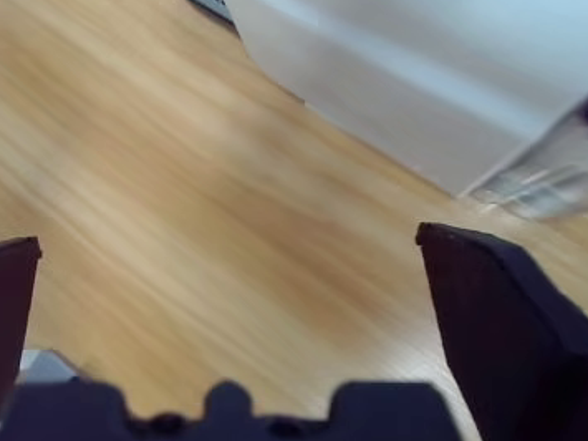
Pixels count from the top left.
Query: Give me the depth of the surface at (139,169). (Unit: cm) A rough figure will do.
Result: 38
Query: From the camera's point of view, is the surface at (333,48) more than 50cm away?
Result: No
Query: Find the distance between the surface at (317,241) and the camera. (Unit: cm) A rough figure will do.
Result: 36
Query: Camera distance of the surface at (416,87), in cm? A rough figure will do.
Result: 23
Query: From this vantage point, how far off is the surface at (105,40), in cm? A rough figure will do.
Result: 39
